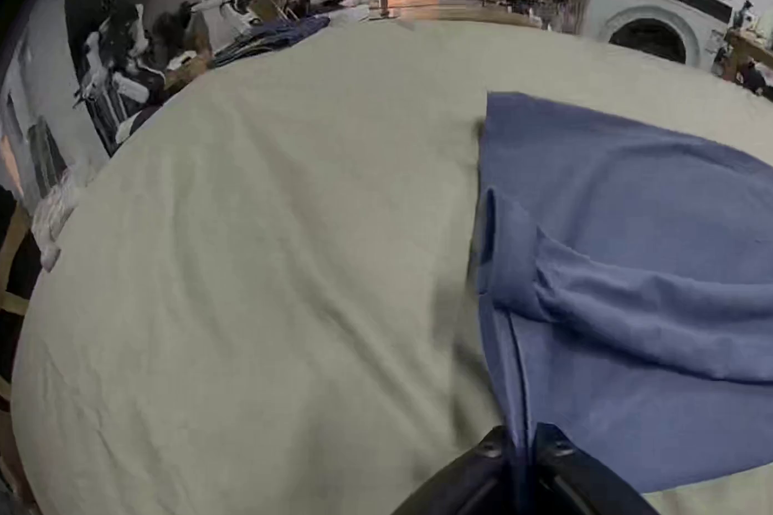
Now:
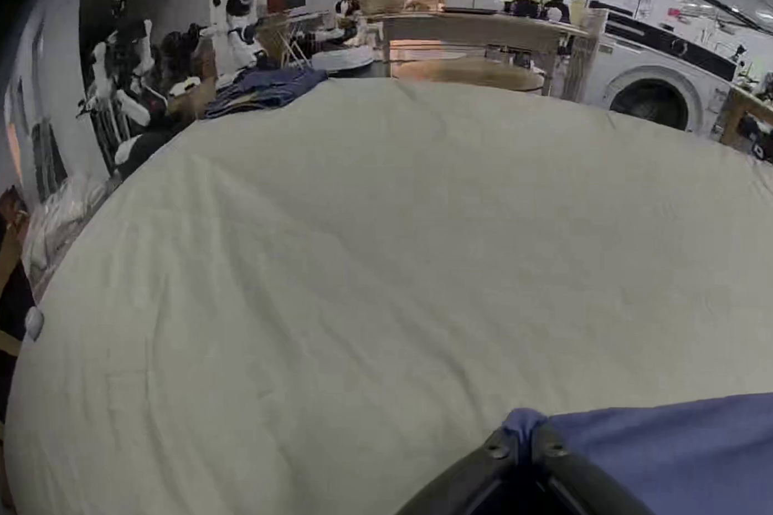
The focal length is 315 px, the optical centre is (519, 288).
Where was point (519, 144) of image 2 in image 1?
[512, 57]
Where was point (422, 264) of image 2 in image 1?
[425, 123]
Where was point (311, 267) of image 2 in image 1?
[329, 132]
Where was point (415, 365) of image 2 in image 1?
[415, 180]
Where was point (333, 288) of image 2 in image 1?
[348, 141]
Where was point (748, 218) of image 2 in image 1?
[734, 127]
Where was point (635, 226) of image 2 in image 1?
[617, 111]
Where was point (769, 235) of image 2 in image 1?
[755, 142]
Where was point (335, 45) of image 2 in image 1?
[330, 6]
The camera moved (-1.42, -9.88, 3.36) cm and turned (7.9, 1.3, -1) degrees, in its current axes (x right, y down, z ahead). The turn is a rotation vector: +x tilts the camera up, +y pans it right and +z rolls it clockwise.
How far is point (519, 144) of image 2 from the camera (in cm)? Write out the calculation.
In image 1: (512, 57)
Lens distortion: too large to triangulate
Estimated depth ≈ 42.7 cm
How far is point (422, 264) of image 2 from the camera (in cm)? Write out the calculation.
In image 1: (425, 123)
Lens distortion: too large to triangulate
Estimated depth ≈ 24.2 cm
